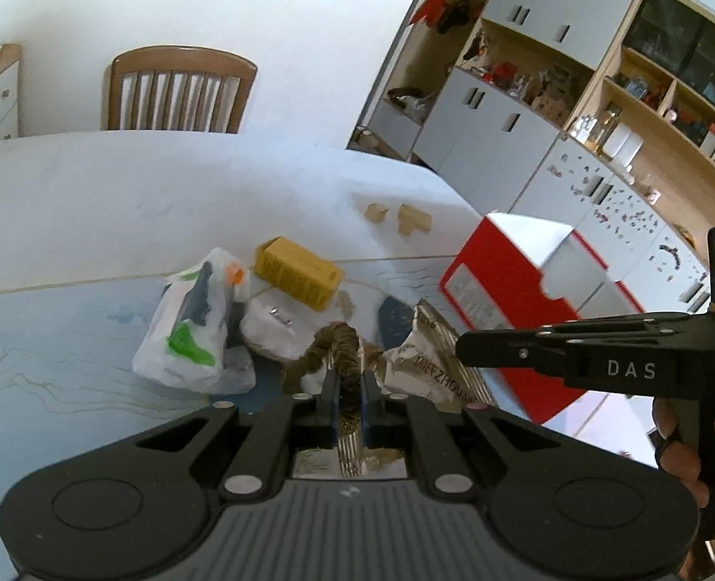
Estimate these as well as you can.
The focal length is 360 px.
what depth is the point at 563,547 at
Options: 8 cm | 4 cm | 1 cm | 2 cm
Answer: 4 cm
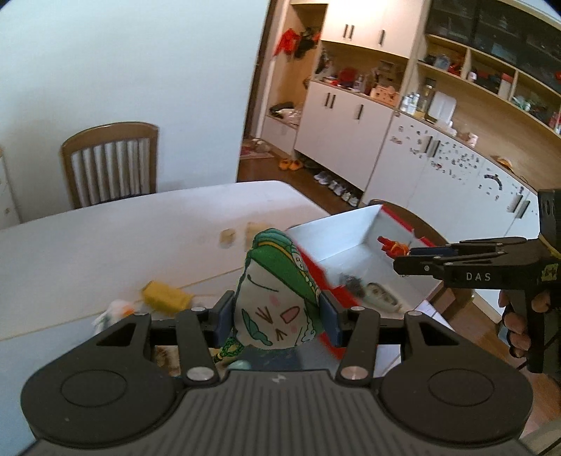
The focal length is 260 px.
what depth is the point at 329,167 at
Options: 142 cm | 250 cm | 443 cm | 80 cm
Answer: 250 cm
